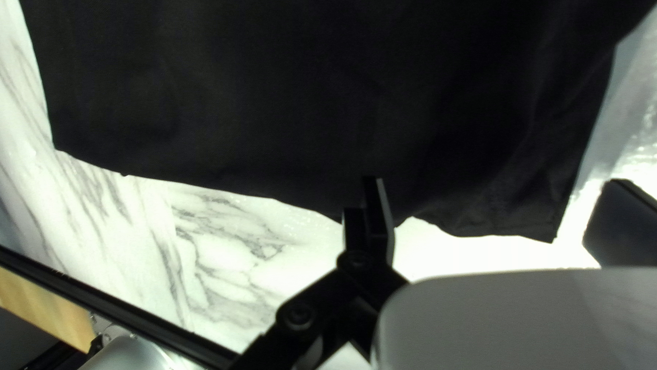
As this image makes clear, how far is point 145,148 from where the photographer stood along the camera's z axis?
0.241m

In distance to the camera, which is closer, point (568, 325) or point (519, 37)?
point (568, 325)

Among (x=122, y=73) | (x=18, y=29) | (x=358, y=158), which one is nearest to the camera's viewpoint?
(x=358, y=158)

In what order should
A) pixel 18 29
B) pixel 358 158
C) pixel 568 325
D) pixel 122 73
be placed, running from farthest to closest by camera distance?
pixel 18 29, pixel 122 73, pixel 358 158, pixel 568 325

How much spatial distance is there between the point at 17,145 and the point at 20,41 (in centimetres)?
11.2

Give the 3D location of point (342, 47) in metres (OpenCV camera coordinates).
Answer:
(0.005, -0.067, 0.169)

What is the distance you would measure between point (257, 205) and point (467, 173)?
142 mm

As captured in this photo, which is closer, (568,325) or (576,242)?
(568,325)

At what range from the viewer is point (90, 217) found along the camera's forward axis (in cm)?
34.7

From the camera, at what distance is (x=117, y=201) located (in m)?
0.318

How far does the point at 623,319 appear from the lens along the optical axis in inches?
2.65

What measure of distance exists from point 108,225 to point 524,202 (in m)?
0.340

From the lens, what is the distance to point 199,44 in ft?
0.649

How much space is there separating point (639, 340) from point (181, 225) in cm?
28.8

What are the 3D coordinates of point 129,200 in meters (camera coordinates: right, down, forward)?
(-0.168, 0.006, 0.310)

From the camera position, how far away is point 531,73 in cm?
14.0

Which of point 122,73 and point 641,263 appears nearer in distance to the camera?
point 641,263

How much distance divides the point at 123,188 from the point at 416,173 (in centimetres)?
24.9

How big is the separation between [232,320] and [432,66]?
0.869 feet

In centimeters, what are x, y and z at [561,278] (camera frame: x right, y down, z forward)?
(4.8, 1.7, 7.7)

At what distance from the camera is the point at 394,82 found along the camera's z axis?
0.541 ft

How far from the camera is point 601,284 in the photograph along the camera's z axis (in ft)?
0.245

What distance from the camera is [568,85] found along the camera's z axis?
5.59 inches
